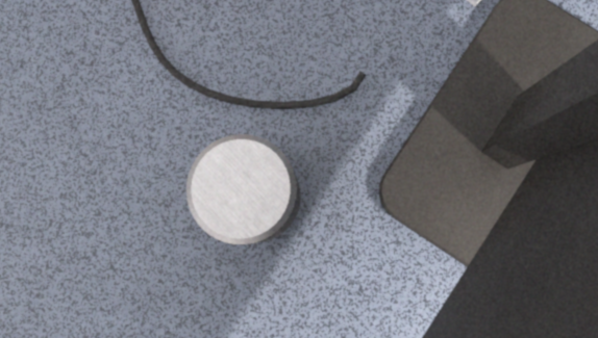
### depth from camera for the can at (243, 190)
The can at (243, 190) sits about 47.9 cm away.

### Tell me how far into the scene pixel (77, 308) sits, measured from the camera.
58.5 cm.

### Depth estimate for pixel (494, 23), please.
58.6 cm from the camera.

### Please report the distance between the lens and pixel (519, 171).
Roughly 57.5 cm from the viewpoint.

